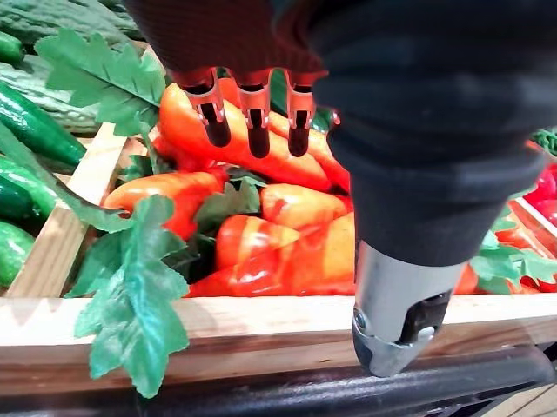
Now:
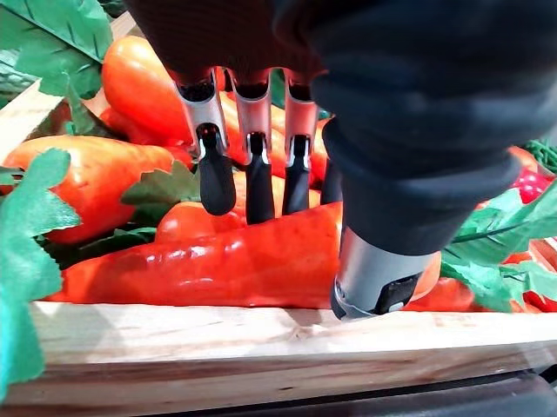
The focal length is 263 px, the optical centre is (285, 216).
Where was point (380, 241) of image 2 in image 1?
on the gripper
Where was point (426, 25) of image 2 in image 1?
on the gripper
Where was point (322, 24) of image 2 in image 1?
on the gripper
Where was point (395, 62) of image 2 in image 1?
on the gripper
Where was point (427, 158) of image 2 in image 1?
on the gripper
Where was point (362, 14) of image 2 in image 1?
on the gripper
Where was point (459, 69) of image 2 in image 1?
on the gripper
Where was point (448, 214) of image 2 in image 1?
on the gripper
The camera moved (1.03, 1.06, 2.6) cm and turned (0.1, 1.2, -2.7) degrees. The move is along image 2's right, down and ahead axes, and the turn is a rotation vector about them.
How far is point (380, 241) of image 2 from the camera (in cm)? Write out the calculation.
In image 1: it moves with the camera, so can't triangulate
Estimated depth: about 6.8 cm
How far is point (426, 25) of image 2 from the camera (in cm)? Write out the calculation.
In image 1: it moves with the camera, so can't triangulate
Estimated depth: about 3.9 cm
